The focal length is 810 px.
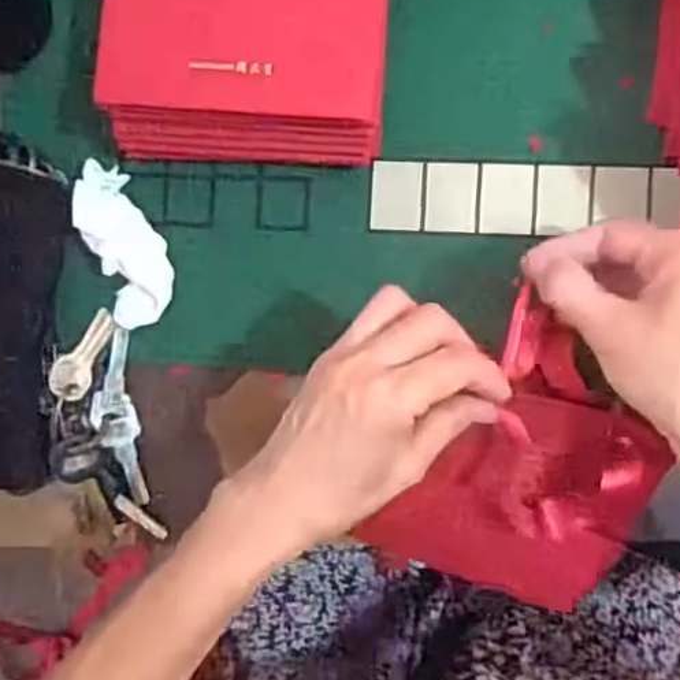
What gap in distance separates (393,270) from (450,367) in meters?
0.13

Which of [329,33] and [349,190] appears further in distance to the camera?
[349,190]

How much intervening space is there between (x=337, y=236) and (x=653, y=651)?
0.33 meters

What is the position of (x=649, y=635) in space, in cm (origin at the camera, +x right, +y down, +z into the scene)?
(20.0, 19.1, 51.8)

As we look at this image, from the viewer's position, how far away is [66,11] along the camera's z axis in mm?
495

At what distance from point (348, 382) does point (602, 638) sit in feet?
0.98

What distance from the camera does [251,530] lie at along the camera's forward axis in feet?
1.18

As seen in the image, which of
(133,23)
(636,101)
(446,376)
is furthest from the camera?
(636,101)

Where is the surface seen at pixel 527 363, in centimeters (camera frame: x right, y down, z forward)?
(9.5, 1.2, 40.7)

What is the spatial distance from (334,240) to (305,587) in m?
0.25

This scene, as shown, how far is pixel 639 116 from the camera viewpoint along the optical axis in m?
0.45

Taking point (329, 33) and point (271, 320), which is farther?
point (271, 320)

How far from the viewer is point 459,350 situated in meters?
0.36

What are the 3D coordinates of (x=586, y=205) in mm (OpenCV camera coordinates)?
(137, -75, 450)

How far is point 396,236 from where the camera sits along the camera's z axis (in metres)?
0.47

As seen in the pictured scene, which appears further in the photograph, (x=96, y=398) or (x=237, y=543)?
(x=96, y=398)

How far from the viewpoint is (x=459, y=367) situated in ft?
1.16

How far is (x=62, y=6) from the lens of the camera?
493 millimetres

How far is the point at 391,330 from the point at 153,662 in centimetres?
18.3

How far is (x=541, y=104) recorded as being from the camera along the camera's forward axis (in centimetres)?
45.8

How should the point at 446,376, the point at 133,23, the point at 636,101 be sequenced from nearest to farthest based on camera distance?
1. the point at 446,376
2. the point at 133,23
3. the point at 636,101

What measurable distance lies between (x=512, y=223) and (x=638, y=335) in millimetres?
129

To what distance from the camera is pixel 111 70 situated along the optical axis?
0.41 metres
